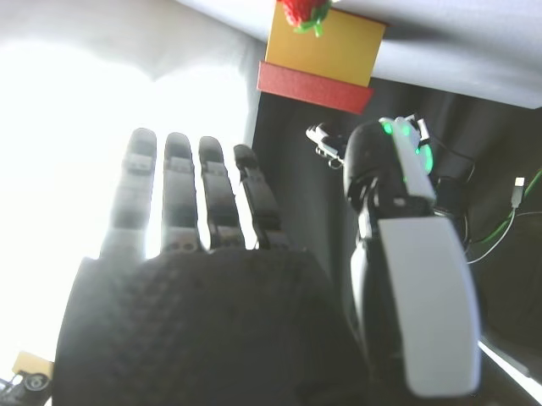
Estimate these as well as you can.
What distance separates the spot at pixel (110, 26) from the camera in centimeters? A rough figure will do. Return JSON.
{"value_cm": 37}
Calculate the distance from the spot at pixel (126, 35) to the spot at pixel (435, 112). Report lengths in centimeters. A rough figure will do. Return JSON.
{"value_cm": 74}
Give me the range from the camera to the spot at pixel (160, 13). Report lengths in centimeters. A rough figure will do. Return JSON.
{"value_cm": 42}
